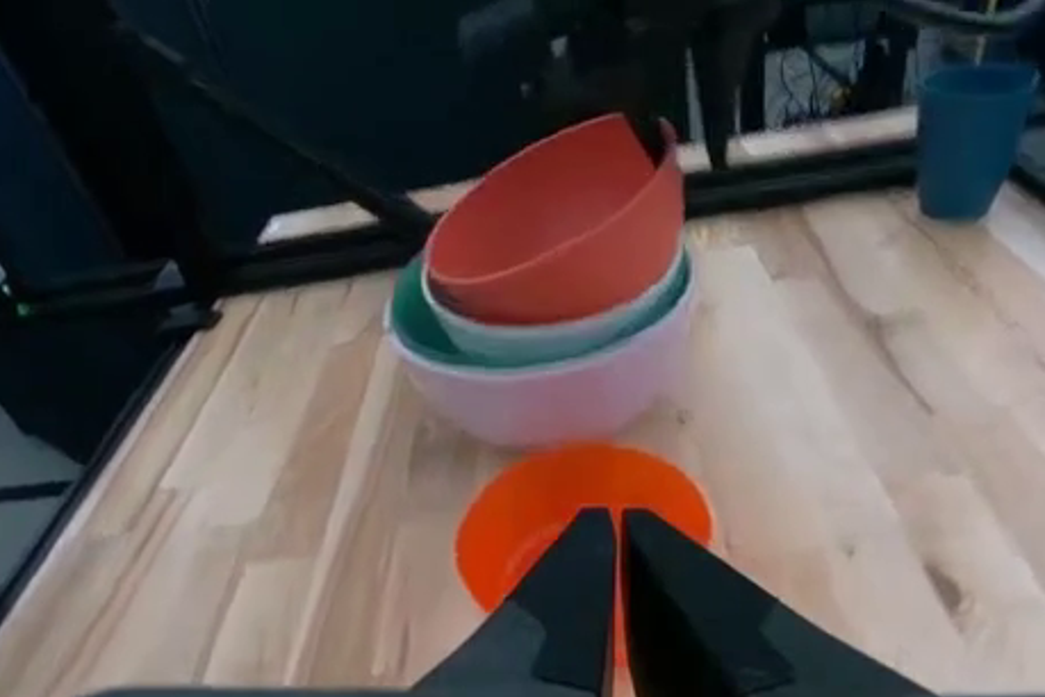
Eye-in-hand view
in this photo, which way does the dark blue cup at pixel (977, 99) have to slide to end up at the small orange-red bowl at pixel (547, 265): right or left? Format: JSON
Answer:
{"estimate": "left"}
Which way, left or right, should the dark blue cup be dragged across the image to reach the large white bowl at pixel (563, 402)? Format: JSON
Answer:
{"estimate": "left"}
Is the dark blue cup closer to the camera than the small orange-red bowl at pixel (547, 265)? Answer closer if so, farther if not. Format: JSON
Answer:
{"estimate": "farther"}
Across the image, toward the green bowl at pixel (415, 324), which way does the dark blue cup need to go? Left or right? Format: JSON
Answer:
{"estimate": "left"}
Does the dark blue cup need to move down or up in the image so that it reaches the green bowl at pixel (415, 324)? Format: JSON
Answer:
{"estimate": "down"}
